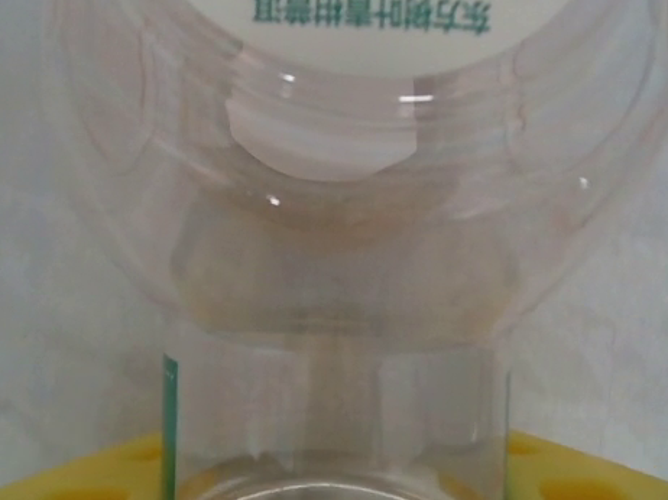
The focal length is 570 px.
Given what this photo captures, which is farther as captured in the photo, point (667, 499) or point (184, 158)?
point (184, 158)

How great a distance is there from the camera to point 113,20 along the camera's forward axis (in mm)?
93

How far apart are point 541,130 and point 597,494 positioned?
0.060 meters

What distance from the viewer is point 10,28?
0.093 m

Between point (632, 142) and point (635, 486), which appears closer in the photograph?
point (635, 486)

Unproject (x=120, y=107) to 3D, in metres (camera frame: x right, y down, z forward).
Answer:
(-0.036, -0.024, 0.094)

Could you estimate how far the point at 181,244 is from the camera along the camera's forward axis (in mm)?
93

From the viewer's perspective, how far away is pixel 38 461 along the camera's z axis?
9.5 centimetres

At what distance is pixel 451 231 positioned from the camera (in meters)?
0.097

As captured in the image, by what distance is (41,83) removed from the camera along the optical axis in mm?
93

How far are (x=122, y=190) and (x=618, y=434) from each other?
0.101 meters

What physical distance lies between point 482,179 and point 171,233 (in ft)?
0.176

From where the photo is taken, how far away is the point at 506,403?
103 mm

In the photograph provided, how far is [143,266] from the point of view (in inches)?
3.75

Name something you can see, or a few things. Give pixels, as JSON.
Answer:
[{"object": "green-labelled bottle", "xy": [359, 223]}]

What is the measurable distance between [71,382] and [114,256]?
22mm

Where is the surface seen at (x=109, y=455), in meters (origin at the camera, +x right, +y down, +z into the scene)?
(-0.031, 0.028, 0.077)
